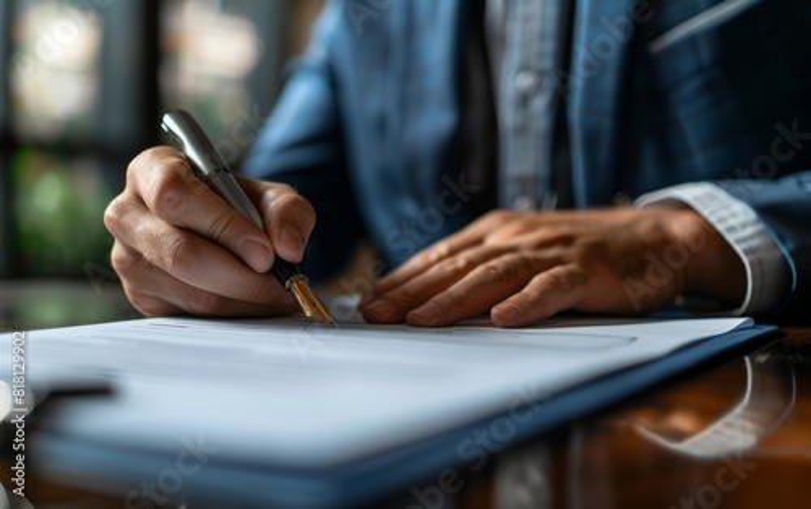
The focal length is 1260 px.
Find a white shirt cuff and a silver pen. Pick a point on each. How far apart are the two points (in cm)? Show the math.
White shirt cuff: at (737, 237), depth ≈ 63.3 cm
Silver pen: at (237, 201), depth ≈ 58.3 cm
Gap in the image plane ≈ 24.4 cm
Depth gap = 63.3 − 58.3 = 5.0 cm
Straight-line distance = √(gap in the image plane² + depth gap²) = √(24.4² + 5.0²) = 24.9 cm
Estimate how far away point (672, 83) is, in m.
0.796
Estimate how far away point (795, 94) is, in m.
0.764
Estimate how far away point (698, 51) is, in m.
0.775
